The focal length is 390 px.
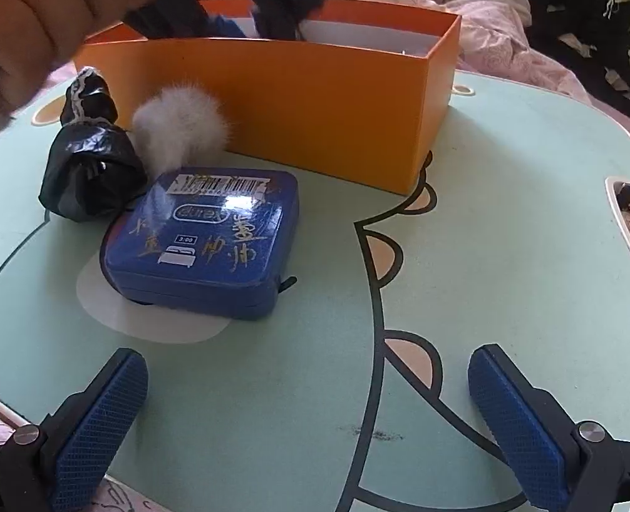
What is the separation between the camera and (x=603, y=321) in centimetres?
12.9

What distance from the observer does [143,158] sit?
161mm

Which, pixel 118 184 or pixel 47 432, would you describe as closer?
pixel 47 432

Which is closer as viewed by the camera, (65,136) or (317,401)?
(317,401)

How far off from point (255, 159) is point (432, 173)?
9.5 centimetres

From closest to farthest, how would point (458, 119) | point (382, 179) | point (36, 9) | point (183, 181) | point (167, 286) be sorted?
point (36, 9) < point (167, 286) < point (183, 181) < point (382, 179) < point (458, 119)

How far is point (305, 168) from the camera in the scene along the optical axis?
7.62 inches

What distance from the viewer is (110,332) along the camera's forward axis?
130mm

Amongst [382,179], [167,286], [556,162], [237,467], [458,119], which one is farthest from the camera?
[458,119]

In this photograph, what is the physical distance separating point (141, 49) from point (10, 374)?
0.572 ft

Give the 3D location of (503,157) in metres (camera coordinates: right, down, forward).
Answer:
(0.116, -0.059, 0.212)

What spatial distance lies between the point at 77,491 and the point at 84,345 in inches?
3.00

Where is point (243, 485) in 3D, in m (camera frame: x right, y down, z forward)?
(-0.020, 0.066, 0.095)

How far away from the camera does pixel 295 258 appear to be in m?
0.156

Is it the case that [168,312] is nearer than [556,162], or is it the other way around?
[168,312]

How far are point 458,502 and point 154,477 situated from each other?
8.8 centimetres

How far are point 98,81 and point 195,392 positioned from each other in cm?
16.4

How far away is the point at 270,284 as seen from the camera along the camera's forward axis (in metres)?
0.125

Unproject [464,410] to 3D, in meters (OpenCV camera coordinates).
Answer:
(0.048, 0.050, 0.110)

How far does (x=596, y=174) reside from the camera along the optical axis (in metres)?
0.199

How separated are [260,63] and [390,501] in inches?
6.92

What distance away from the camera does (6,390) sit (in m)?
0.107

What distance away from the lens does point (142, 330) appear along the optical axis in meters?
0.131
